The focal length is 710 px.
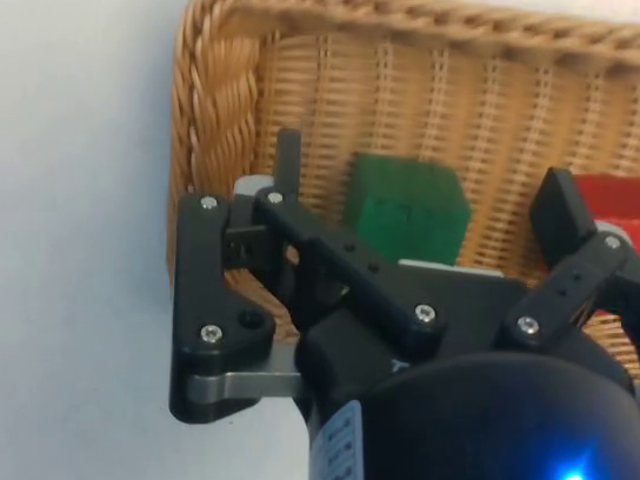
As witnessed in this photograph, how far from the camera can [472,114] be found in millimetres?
349

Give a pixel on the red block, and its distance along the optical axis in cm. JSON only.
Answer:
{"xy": [637, 215], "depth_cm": 32.4}

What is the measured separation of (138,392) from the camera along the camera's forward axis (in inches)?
17.57

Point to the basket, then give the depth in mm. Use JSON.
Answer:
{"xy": [214, 73], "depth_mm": 299}

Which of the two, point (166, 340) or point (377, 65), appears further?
point (166, 340)

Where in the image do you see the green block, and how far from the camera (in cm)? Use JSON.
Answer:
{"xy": [408, 208], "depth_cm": 31.0}

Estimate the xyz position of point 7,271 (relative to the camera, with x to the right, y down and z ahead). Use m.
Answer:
(-0.176, 0.018, 0.407)

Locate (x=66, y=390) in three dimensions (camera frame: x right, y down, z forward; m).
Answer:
(-0.158, 0.093, 0.445)

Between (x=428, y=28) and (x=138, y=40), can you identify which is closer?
(x=428, y=28)

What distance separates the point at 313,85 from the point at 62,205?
6.02 inches

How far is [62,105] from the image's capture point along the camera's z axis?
1.192ft

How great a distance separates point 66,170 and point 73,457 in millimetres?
204

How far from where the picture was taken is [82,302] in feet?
1.366

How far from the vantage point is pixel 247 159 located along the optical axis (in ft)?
1.157

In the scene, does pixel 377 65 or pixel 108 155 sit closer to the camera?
pixel 377 65

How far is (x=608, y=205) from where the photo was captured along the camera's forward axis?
33.1 centimetres

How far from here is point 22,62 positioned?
35.4 centimetres

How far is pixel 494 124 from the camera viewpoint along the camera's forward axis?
35.1 centimetres

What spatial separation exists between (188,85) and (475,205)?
0.531 ft

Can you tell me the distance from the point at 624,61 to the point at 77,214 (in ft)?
0.913
